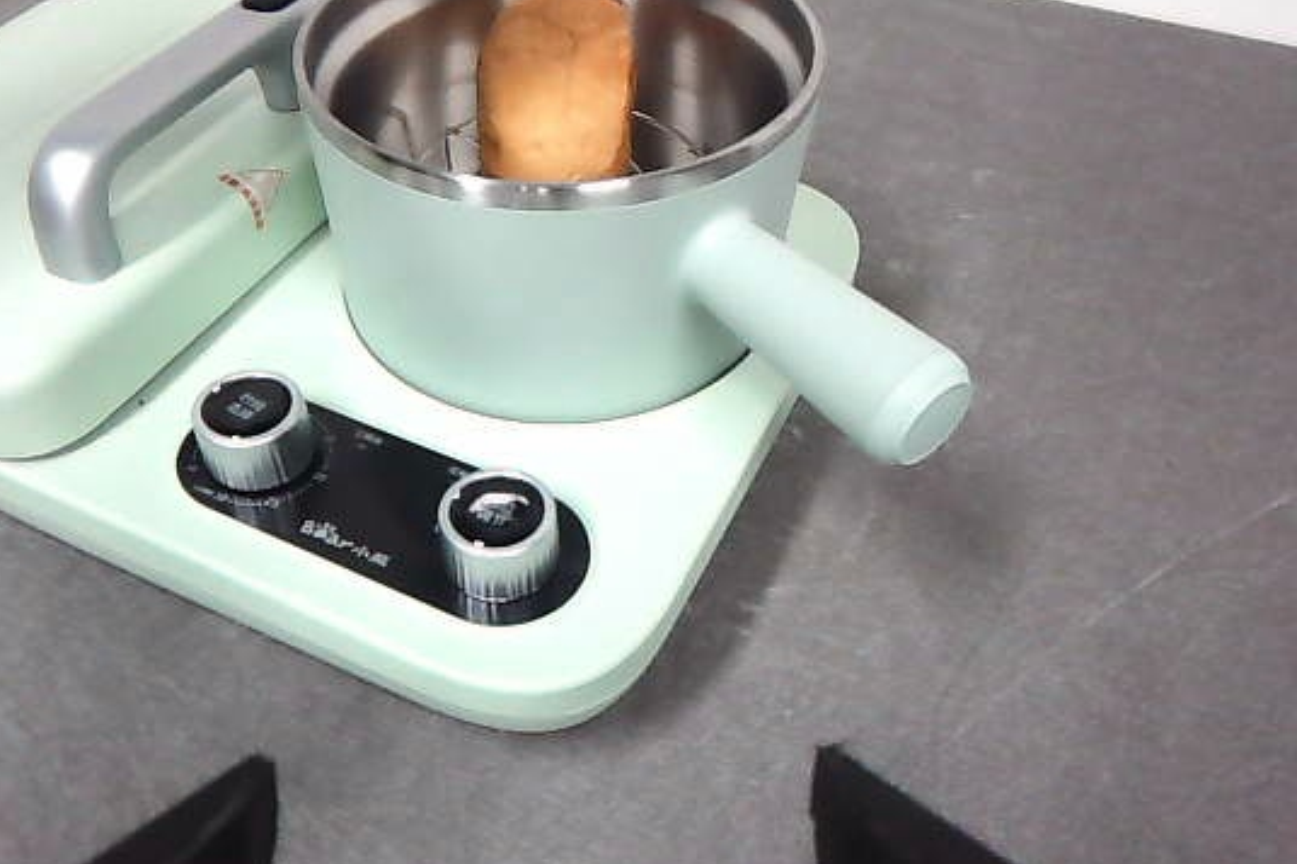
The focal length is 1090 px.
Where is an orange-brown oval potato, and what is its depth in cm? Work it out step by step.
Location: (552, 83)
Edges: (480, 82), (635, 82)
Apparent span = 635 - 480 = 155 px
True span ≈ 4.7 cm
Distance from the camera = focal length × true span / apparent span = 1090 × 4.7 / 155 = 33.1 cm
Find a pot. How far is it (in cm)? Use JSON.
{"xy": [560, 267], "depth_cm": 30.1}
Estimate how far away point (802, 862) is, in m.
0.313
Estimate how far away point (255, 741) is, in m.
0.340
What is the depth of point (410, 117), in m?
0.374
